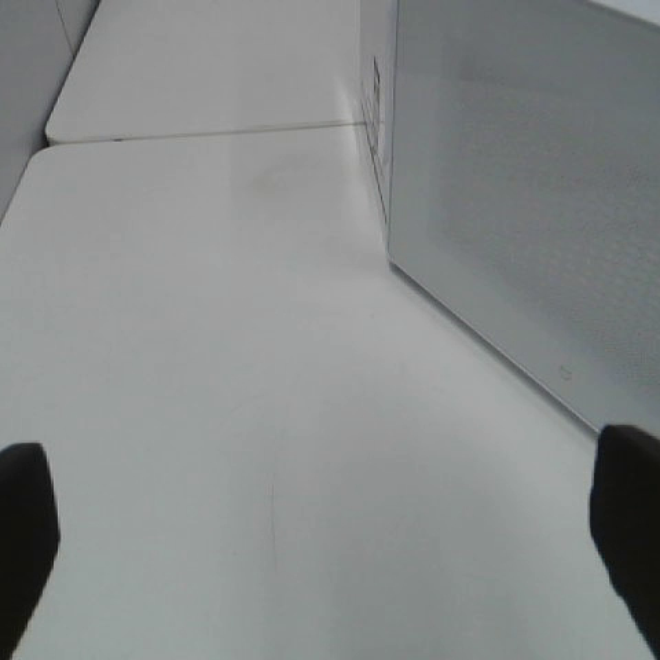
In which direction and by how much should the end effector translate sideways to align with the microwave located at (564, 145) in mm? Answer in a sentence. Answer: Compared with the fingertips, the microwave located at (564, 145) sits off to the side by 133 mm right.
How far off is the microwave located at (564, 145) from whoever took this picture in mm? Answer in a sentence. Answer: The microwave located at (564, 145) lies at roughly 355 mm from the camera.
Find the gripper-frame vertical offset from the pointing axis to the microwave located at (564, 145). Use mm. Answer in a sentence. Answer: On the wrist cam picture, the microwave located at (564, 145) is away from where the fingers aim, vertically, by 22 mm up.
